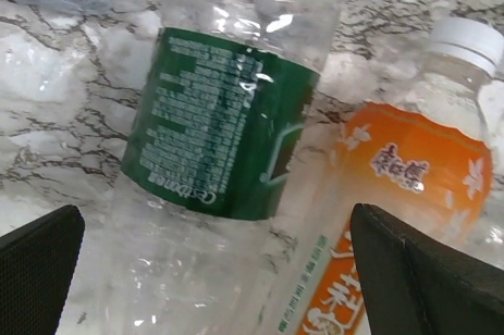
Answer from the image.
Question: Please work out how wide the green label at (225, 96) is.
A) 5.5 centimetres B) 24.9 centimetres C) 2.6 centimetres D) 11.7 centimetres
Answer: A

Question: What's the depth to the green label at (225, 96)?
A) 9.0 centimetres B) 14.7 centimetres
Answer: B

